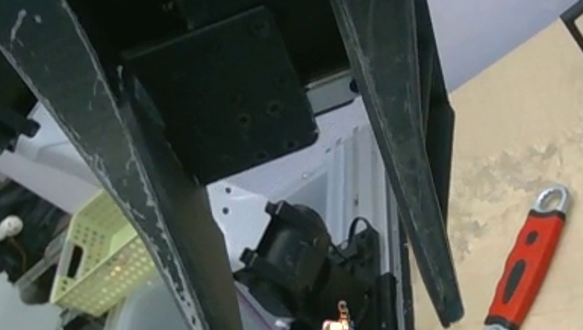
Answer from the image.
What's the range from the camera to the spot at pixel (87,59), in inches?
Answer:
6.1 in
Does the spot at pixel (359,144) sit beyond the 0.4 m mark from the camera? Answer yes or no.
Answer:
Yes
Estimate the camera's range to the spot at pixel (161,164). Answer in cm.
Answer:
16.2 cm
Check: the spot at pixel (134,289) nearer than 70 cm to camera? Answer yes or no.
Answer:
No
